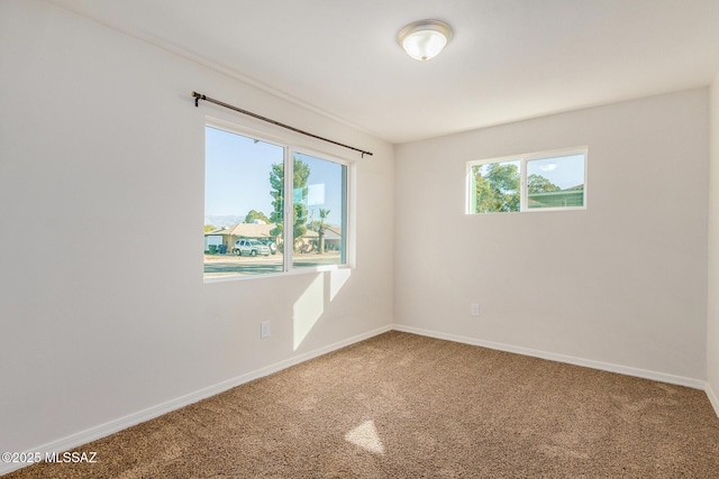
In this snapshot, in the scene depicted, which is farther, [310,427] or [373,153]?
[373,153]

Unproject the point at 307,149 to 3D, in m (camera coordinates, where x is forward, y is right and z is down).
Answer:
(3.52, -0.50, -0.85)

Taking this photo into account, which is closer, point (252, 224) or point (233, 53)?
point (233, 53)

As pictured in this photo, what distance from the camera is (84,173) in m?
2.04

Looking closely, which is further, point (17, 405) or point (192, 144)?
point (192, 144)

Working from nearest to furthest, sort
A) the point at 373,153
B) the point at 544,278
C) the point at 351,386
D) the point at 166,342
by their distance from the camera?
the point at 166,342, the point at 351,386, the point at 544,278, the point at 373,153

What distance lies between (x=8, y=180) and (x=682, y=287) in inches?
175

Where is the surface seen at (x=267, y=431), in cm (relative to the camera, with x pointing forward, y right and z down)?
(217, -54, 112)

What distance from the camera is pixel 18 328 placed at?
1.83m

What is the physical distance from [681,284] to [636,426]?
1.34m

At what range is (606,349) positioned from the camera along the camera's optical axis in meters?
3.26

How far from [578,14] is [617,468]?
2343 mm

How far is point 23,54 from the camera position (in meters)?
1.84

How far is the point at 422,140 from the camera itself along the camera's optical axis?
14.4ft

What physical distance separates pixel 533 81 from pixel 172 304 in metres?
3.03

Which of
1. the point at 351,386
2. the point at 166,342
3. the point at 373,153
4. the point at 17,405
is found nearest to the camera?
the point at 17,405

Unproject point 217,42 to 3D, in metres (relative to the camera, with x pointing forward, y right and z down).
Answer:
(2.30, -0.88, -1.23)

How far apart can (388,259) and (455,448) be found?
271 cm

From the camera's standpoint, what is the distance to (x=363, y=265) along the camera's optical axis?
4180 millimetres

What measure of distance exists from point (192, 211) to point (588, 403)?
305cm

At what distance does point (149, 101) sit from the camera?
2318 millimetres

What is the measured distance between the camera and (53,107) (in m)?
1.94

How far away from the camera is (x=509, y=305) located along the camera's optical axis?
12.5 feet
